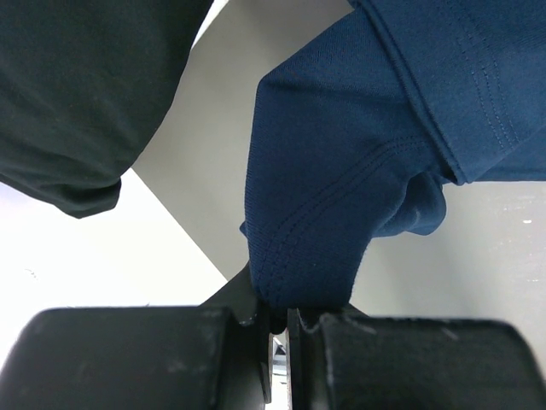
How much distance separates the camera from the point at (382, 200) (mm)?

100 millimetres

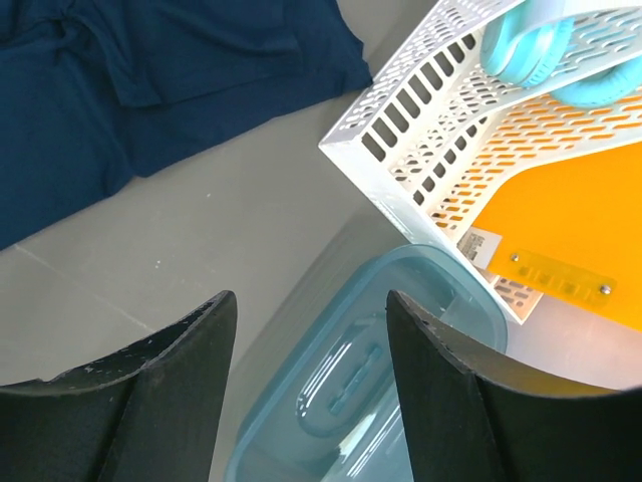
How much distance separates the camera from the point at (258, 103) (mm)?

400 millimetres

